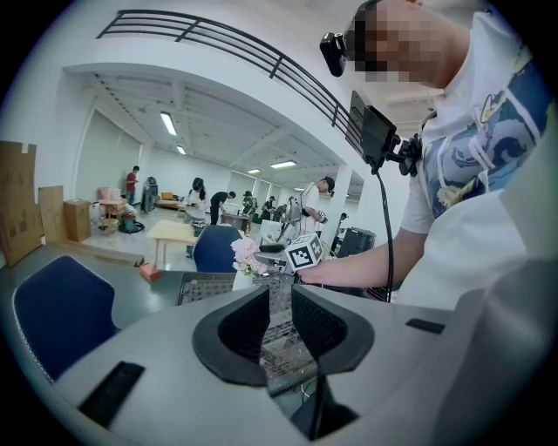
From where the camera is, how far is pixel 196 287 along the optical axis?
1.764 feet

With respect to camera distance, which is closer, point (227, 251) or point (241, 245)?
point (241, 245)

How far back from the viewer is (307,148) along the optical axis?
2902mm

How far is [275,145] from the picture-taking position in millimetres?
3172

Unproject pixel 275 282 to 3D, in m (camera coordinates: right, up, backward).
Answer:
(-0.031, -0.383, -0.774)

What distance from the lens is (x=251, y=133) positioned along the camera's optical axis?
2763 mm

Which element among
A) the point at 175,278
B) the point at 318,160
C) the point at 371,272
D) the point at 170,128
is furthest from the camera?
the point at 318,160

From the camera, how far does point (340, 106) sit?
7.392 ft

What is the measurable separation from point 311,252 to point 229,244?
891 millimetres

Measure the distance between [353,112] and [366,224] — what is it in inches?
187.41

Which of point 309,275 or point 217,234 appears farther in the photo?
point 217,234

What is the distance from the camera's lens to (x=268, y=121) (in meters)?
2.168

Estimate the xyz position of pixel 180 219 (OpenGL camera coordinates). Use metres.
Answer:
(-3.513, 0.046, -3.987)

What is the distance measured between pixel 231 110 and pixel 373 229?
398.5 centimetres

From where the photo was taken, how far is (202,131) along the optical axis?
2916mm

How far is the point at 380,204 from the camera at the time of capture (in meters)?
2.739

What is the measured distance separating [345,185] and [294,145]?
1544 mm

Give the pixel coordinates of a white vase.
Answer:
(242, 280)
